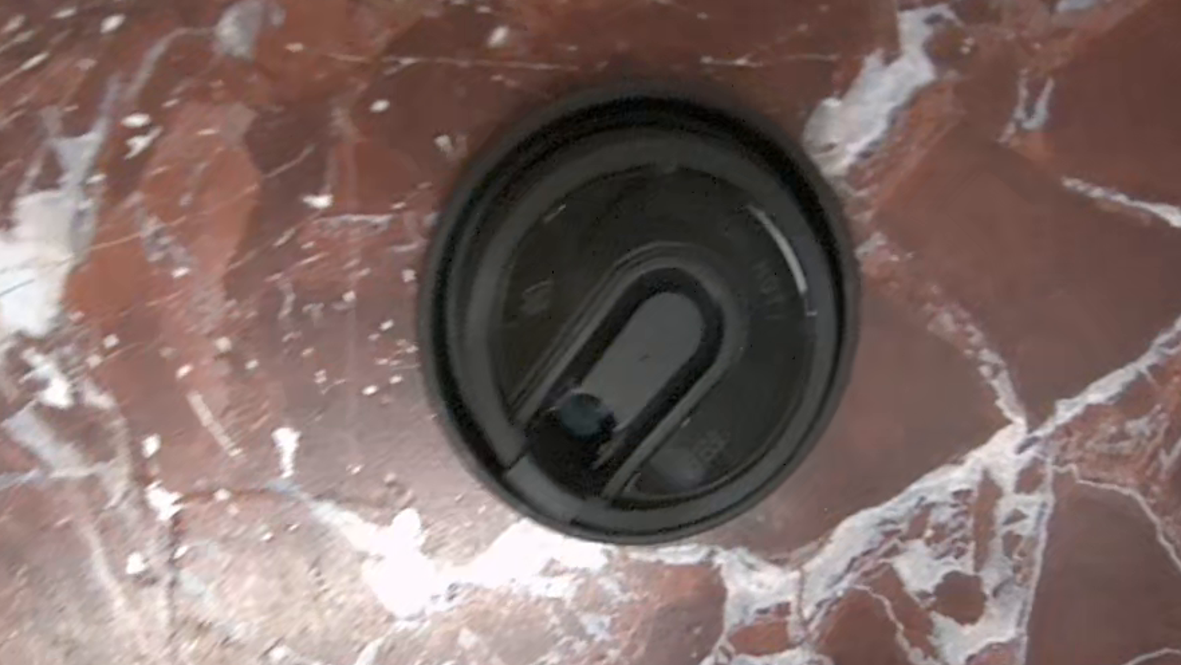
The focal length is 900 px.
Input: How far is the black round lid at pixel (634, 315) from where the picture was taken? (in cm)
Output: 17.1 centimeters
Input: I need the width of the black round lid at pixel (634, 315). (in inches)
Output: 3.4 inches
